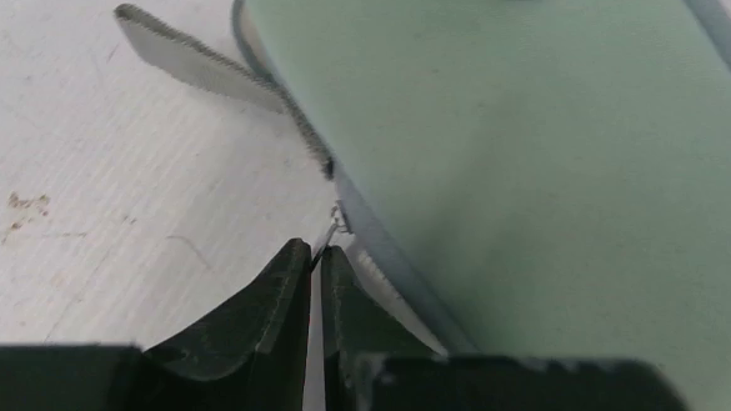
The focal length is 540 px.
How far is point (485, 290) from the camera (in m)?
0.14
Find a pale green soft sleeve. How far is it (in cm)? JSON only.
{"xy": [610, 222], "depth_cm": 14.2}
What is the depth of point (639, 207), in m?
0.14
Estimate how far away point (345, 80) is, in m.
0.15
